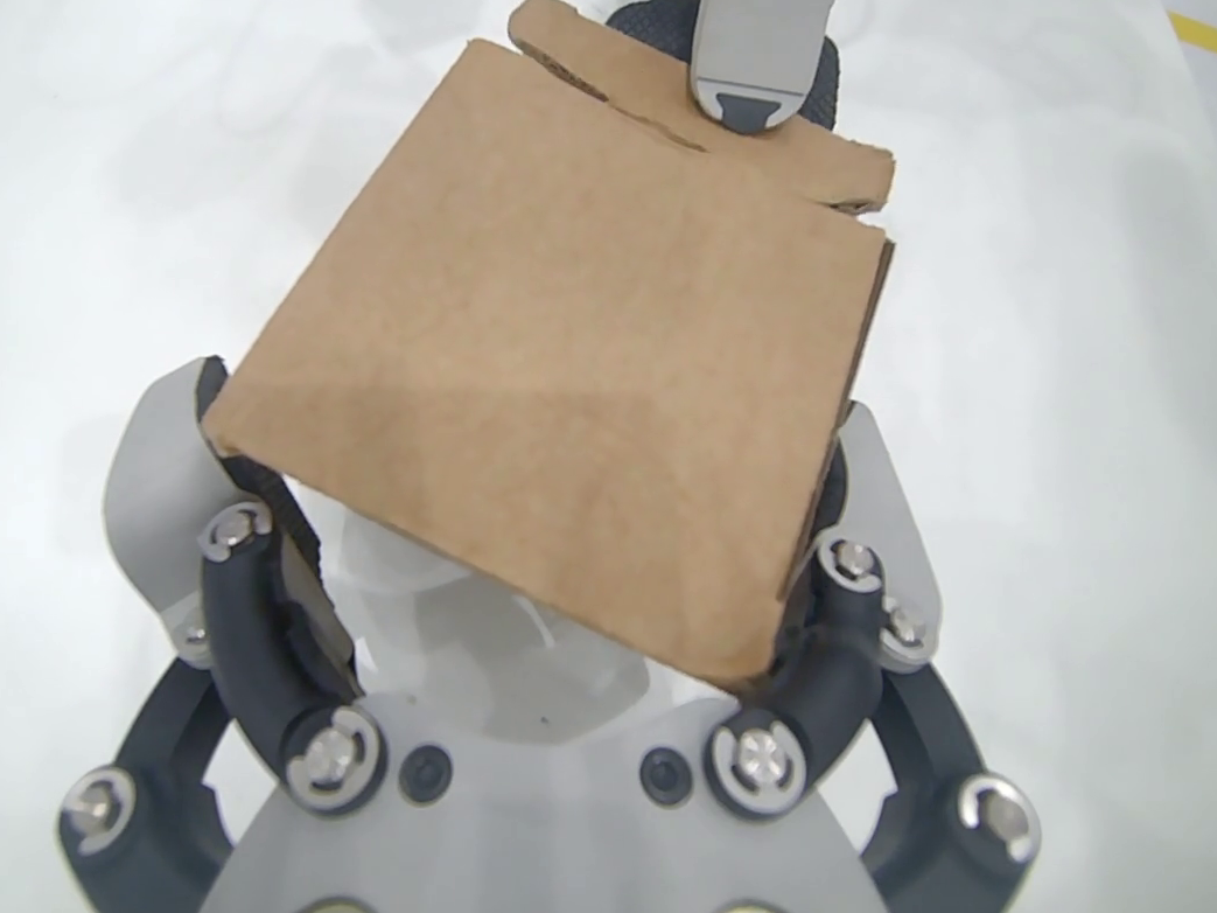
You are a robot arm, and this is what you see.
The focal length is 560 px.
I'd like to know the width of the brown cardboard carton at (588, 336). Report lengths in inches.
3.3 in
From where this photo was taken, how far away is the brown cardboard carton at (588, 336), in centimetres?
Roughly 8.2 cm.
